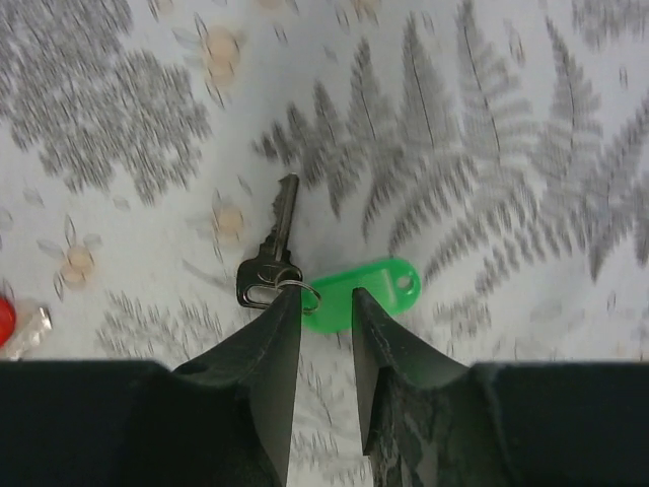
the green key at column 390, row 279 depth value:
15.1 cm
the green key at column 390, row 279 horizontal offset from tool tip:
right 2.5 cm
